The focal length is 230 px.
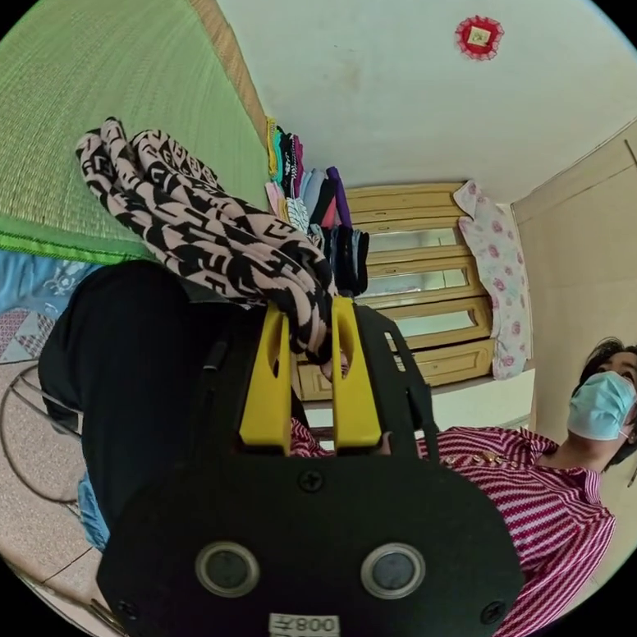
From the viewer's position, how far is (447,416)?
1.656 metres

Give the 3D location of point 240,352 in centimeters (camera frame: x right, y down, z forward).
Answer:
(-3.0, 1.4, 8.7)

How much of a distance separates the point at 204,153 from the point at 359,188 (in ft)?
5.584

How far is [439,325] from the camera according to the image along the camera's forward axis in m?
1.733

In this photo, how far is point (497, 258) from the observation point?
5.288 ft

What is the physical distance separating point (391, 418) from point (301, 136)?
1.600 m

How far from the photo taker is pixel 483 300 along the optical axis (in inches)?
66.10

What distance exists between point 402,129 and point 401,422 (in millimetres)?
1708

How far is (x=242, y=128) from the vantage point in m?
0.617

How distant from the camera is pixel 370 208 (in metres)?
1.760

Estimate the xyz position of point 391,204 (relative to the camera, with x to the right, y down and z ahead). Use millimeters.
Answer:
(629, -952, 1750)

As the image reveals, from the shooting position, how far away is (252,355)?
0.087 meters

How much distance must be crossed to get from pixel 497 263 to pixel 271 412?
2242 mm

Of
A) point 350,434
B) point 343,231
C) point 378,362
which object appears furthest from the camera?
point 343,231

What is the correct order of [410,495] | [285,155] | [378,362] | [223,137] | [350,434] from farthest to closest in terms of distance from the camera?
[285,155] → [223,137] → [378,362] → [350,434] → [410,495]

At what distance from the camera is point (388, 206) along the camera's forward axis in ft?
5.745

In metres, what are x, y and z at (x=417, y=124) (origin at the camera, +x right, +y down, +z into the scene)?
(0.643, -1.216, 1.062)

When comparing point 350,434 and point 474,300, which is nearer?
point 350,434

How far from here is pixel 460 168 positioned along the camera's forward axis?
1.516 m

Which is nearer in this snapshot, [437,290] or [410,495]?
[410,495]

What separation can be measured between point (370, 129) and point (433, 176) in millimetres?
872

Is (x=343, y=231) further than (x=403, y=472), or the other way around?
(x=343, y=231)

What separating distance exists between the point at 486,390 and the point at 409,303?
1025mm
